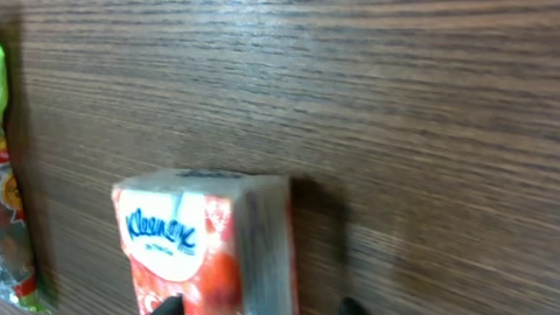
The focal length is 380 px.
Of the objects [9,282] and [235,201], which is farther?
[9,282]

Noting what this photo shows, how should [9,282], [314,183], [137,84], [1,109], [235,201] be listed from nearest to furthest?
[235,201]
[314,183]
[137,84]
[1,109]
[9,282]

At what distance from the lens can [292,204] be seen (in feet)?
0.37

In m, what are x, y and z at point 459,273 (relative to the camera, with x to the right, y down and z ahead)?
(0.044, 0.029, 0.093)

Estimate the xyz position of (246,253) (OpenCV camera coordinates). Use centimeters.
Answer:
(-0.8, 2.3, 8.9)

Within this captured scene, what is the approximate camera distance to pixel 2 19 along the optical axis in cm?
16.5

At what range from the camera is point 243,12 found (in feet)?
0.34

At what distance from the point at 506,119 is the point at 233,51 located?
0.07 metres

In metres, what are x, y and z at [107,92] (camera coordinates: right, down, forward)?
(-0.066, -0.025, 0.142)

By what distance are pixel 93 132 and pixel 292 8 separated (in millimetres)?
100

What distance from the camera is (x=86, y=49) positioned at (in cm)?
14.1

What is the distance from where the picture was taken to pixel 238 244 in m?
0.09

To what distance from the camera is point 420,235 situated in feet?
0.31

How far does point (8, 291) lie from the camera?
196 mm

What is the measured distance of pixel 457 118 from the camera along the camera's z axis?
8.5 centimetres

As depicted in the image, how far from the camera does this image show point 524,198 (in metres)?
0.08

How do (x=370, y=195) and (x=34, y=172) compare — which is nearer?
(x=370, y=195)

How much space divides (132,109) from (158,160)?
0.069ft

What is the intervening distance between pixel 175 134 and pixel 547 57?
0.339 ft

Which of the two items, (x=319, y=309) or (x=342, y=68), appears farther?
(x=319, y=309)

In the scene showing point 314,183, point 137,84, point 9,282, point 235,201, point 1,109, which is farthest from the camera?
point 9,282

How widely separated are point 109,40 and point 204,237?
0.09m

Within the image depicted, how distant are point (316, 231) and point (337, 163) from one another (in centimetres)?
2.2
